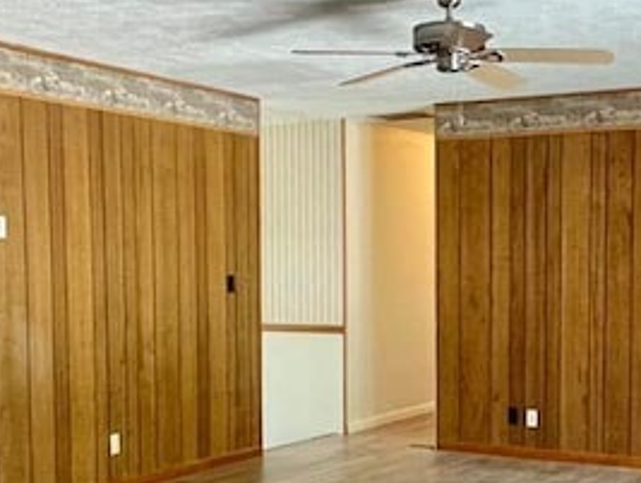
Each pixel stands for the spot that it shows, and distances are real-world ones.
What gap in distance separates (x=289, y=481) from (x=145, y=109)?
7.91ft

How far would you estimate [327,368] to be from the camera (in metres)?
8.84

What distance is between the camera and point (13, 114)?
5.87 m

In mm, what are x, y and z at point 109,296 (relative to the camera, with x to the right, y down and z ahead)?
(-1222, 329, 6405)

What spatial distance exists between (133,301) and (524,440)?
284 centimetres

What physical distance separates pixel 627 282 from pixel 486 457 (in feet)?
5.07

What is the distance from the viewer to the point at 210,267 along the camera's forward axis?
23.6ft

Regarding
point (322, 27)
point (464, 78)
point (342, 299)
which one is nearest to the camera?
point (322, 27)

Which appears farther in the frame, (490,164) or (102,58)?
(490,164)

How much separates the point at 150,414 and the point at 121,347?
492mm

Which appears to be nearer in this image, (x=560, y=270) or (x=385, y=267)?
(x=560, y=270)

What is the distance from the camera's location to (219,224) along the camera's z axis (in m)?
7.27

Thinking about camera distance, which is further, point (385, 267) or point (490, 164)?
point (385, 267)

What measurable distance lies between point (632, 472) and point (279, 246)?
360 centimetres

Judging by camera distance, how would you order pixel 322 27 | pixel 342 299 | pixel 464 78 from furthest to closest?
1. pixel 342 299
2. pixel 464 78
3. pixel 322 27

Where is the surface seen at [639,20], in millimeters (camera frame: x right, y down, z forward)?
(1483, -1017, 5100)

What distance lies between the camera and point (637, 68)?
6332 mm

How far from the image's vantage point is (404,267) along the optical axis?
31.2 feet

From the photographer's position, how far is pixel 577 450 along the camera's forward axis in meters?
7.13

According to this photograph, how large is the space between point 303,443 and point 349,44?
358cm

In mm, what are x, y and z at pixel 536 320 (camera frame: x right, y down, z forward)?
(1480, 542, 7362)

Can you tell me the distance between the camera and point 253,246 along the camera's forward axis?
7.61m

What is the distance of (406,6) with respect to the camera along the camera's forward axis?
4832mm
